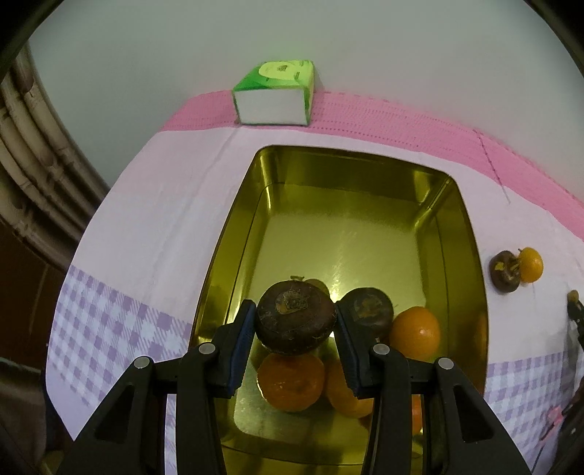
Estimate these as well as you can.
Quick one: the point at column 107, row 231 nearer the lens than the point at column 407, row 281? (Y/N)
N
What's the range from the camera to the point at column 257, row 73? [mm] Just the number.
240
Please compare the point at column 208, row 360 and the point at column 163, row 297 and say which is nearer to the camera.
point at column 208, row 360
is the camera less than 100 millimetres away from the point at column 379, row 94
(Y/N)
N
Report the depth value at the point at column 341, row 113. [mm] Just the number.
285
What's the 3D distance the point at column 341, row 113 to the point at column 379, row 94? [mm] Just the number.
101
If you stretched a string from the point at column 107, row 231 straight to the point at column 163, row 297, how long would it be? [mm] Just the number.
135
